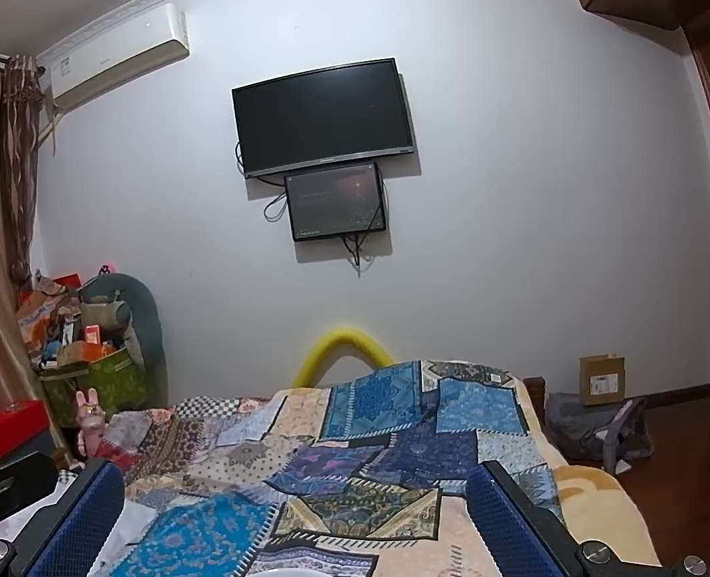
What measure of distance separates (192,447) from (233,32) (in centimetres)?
184.9

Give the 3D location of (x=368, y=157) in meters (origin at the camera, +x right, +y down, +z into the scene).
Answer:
(0.066, -0.545, 1.647)

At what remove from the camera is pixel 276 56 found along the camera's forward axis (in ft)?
5.516

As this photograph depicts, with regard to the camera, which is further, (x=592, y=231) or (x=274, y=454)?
(x=592, y=231)

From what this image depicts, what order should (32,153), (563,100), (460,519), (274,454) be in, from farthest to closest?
(32,153) → (563,100) → (274,454) → (460,519)

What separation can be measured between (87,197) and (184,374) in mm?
1122

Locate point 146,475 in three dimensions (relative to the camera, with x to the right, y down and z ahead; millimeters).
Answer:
(-562, 499, 930)

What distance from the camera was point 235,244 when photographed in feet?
5.931

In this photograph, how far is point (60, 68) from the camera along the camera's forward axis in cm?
163.1

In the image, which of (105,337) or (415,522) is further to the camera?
(105,337)

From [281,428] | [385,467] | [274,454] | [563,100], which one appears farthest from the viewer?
[563,100]

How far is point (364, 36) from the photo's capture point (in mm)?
1630

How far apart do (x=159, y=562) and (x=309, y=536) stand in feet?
0.713

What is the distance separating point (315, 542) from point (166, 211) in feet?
5.759

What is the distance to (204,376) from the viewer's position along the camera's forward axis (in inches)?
74.65

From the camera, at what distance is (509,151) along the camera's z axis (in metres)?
1.640

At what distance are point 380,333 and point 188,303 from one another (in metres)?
0.916

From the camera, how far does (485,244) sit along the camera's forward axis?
170.1 centimetres

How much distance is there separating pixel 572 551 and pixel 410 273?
5.551ft

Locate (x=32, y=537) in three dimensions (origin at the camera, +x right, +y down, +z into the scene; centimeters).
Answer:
(-7.3, 5.5, 5.9)

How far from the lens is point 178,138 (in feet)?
5.815

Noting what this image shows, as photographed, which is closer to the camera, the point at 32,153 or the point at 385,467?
the point at 385,467

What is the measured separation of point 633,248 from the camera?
1627 mm
